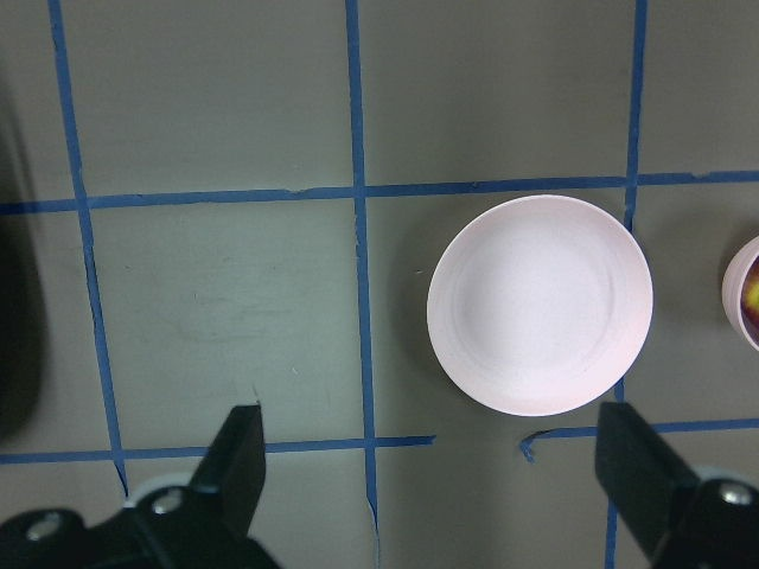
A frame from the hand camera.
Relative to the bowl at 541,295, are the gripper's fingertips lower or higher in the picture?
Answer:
lower
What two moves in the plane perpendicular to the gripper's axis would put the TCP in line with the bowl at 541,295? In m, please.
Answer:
0.118m right, 0.044m down
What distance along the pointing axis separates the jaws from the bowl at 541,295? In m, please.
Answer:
approximately 0.343m
